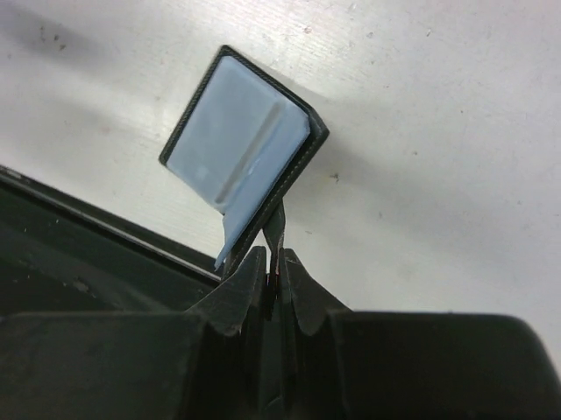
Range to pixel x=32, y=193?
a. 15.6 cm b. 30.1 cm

b

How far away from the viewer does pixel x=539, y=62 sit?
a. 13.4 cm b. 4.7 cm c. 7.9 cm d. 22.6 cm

d

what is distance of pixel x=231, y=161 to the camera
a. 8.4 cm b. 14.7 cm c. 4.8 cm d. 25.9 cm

d

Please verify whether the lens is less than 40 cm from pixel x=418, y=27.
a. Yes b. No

a

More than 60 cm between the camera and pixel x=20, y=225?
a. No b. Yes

a

